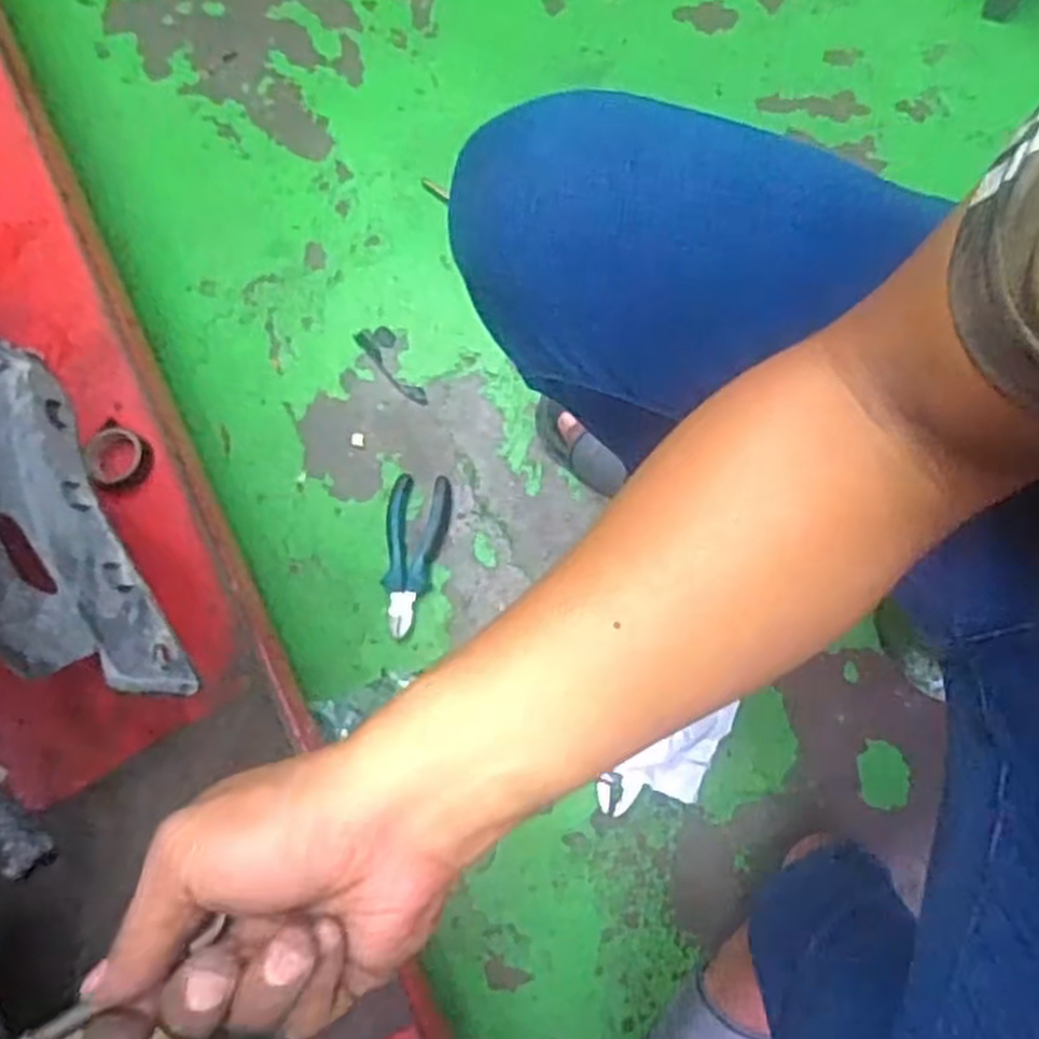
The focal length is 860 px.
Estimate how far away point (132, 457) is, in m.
0.68
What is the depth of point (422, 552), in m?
0.81
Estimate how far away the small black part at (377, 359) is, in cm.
87.8
